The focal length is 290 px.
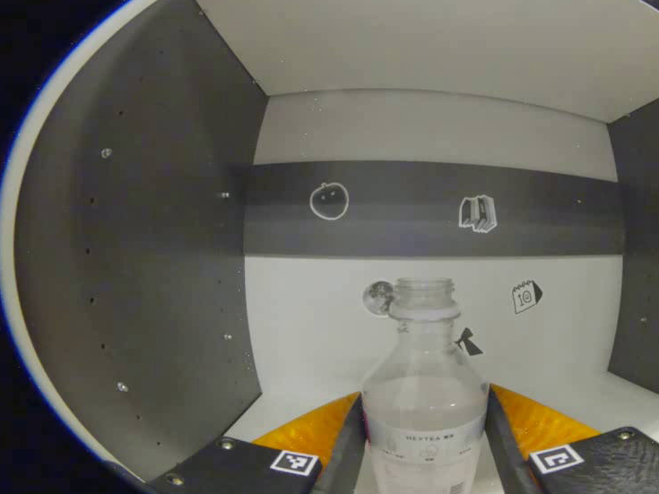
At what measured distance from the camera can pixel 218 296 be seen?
0.932ft

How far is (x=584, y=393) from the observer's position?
220mm

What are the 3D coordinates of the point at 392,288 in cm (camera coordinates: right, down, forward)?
(6.8, 5.2, 30.6)

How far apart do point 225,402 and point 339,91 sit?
0.436m

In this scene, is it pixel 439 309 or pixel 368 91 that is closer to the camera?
pixel 439 309

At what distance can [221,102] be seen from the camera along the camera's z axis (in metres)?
0.248

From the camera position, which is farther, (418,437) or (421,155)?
(421,155)

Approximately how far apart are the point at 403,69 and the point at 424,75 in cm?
2.9

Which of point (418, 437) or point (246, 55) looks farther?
point (246, 55)

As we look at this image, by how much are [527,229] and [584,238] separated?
0.294ft

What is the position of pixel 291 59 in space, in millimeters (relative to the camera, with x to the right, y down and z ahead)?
(-64, -240, 265)

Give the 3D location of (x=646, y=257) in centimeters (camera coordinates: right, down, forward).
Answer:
(38.5, 1.7, 18.9)

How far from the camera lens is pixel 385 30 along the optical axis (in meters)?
0.202

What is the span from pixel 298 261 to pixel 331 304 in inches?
2.62

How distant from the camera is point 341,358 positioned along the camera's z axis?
318 mm

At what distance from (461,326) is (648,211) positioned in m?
0.307

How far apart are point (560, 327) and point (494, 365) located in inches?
4.12

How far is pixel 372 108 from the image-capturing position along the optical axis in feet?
1.038

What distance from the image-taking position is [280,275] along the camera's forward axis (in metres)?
0.334

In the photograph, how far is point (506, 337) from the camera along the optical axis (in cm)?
27.6

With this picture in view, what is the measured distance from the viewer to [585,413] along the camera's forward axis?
17.8 centimetres
